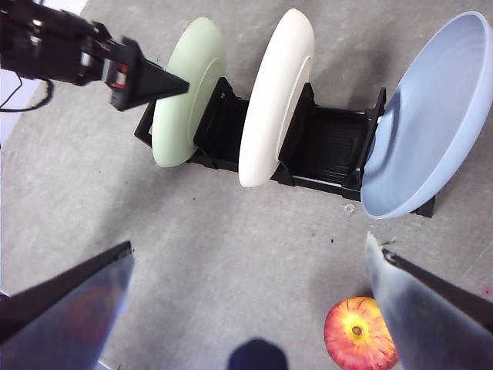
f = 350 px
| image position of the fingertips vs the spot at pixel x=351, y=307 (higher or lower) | Higher |
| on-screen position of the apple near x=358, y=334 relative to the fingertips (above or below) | Below |
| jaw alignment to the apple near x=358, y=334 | Right: 0.097m and down: 0.171m |
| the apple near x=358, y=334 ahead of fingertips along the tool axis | 0.132m |
